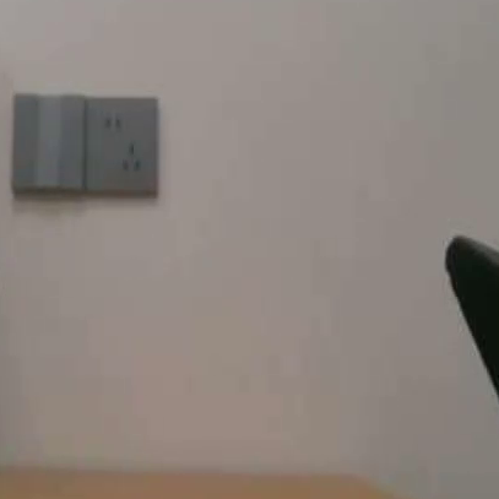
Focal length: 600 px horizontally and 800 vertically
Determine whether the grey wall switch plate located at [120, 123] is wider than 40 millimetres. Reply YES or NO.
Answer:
YES
